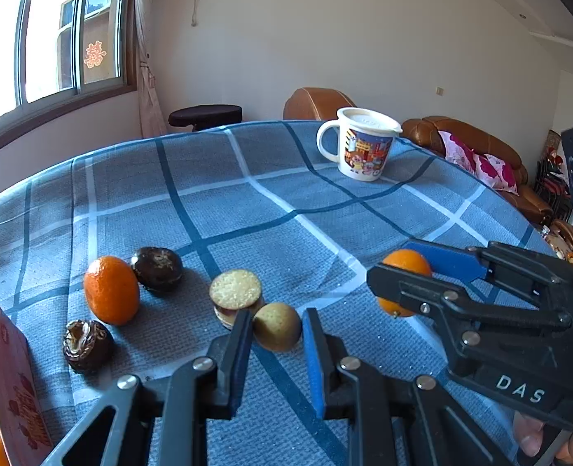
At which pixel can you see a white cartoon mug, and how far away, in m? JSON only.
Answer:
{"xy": [362, 145], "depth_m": 0.334}

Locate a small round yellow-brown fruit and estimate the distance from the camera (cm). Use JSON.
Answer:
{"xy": [277, 325], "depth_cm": 11.4}

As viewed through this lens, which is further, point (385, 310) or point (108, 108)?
point (108, 108)

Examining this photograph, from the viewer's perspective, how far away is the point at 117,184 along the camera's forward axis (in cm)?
25.9

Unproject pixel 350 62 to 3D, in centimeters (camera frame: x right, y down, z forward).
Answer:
(60.3, -159.5, 190.4)

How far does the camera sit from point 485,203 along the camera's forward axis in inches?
11.19

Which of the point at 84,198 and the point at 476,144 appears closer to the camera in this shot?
the point at 84,198

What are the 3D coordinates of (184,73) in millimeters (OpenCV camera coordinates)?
(-922, -1512, 1876)

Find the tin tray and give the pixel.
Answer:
[0,366]

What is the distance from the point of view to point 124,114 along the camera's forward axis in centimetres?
155.8

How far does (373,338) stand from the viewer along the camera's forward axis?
0.155 meters

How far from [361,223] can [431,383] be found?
0.735ft

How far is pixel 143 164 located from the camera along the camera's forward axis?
0.282 m

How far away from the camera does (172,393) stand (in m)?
0.057

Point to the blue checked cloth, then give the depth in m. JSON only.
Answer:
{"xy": [243, 201], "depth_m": 0.290}

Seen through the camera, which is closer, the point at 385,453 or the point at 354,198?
the point at 385,453

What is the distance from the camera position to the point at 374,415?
0.052 metres

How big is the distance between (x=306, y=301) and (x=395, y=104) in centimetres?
262.0

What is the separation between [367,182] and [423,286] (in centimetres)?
29.8

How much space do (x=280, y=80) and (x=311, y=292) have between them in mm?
2336

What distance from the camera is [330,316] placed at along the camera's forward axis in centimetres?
16.8
